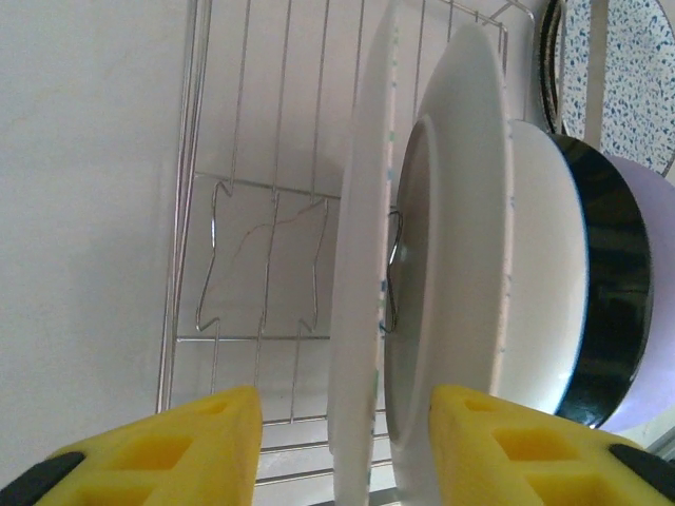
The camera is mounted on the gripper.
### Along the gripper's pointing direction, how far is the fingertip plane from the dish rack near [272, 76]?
26.1 centimeters

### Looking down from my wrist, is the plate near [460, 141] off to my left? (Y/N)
N

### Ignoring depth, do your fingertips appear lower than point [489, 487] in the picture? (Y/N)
N

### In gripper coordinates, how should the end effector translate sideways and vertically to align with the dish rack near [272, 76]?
5.2 centimeters left and 5.7 centimeters up

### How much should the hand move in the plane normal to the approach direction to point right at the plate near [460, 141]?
3.9 centimeters right and 4.5 centimeters up

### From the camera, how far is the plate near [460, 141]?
13.8 centimeters

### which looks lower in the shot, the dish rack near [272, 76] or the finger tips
the finger tips

